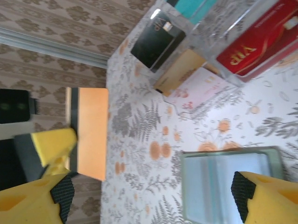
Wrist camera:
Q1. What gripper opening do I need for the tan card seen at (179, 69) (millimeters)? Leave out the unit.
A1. 30

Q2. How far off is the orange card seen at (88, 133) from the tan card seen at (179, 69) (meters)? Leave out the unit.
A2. 0.154

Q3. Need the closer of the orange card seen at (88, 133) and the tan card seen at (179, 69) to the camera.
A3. orange card

